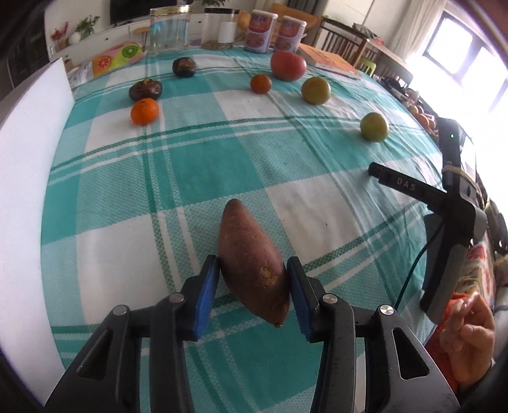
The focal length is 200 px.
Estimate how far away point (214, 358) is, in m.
0.104
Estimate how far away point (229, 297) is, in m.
0.128
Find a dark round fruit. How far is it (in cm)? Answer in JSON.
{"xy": [184, 66], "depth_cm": 23.9}
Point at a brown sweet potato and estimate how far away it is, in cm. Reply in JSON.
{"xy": [253, 268], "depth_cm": 9.9}
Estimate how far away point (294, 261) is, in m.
0.110
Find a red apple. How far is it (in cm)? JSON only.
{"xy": [288, 66], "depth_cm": 27.2}
